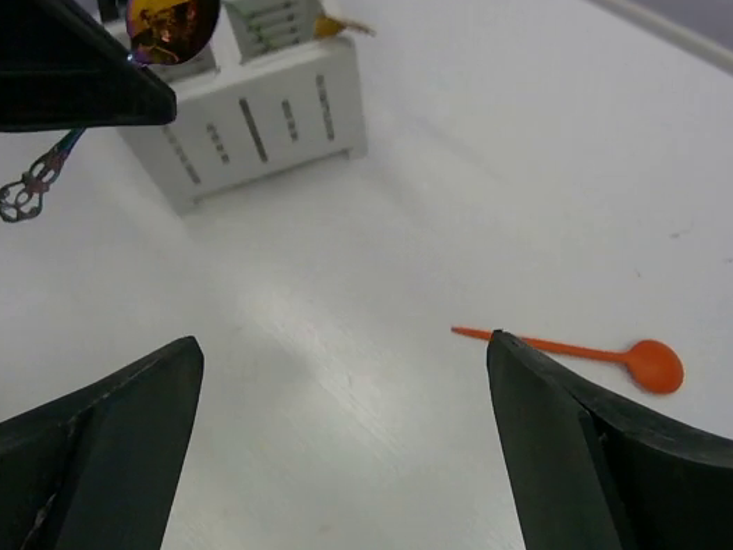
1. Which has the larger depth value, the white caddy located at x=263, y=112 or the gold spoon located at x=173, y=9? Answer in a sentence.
Between the white caddy located at x=263, y=112 and the gold spoon located at x=173, y=9, the more distant from the lens is the white caddy.
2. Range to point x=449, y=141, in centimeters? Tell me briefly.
Point x=449, y=141 appears at a camera distance of 52.1 centimeters.
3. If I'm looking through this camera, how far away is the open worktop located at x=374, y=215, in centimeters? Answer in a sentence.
From the lens, the open worktop located at x=374, y=215 is about 49.3 centimeters away.
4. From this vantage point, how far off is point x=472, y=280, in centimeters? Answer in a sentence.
The estimated depth of point x=472, y=280 from the camera is 45.9 centimeters.
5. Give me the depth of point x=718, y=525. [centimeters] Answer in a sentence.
In this image, the depth of point x=718, y=525 is roughly 5.3 centimeters.
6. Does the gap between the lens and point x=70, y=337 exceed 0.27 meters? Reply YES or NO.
YES.
